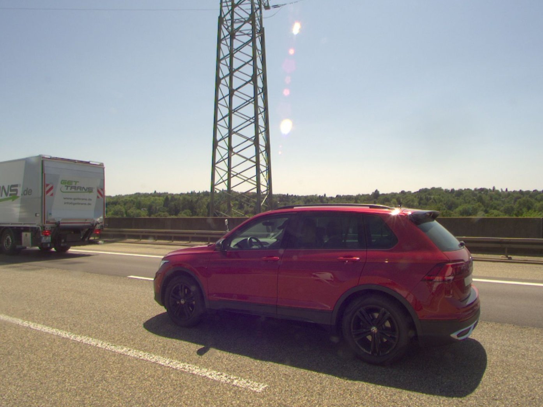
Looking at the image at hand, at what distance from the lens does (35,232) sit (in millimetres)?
14387

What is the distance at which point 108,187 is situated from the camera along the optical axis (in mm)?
15889

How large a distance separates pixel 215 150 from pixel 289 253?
4485cm

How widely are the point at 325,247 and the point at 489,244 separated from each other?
11.1 metres

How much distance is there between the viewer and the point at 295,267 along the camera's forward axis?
14.2 ft

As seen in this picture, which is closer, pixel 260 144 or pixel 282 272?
pixel 282 272

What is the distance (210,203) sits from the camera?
48.0 m

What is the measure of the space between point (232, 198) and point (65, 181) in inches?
1297

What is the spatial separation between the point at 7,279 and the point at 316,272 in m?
8.76

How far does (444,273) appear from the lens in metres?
3.67

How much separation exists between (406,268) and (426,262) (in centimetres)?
19

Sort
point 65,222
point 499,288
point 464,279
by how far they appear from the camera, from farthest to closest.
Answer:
point 65,222 > point 499,288 > point 464,279

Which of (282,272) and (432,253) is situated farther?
(282,272)

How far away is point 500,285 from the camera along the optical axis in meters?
8.54

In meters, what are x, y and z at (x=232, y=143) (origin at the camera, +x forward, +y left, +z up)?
(53.58, 5.49, 8.10)

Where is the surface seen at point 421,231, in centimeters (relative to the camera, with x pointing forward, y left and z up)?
(390, -153, -27)

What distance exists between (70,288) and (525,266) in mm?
12677

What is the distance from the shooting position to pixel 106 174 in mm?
15968

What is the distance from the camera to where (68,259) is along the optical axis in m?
13.5

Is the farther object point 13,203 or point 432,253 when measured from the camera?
point 13,203

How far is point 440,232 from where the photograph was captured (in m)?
4.01

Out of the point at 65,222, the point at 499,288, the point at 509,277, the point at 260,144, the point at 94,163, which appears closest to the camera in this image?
the point at 499,288

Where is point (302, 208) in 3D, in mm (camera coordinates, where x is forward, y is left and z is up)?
(4709, -385, -58)
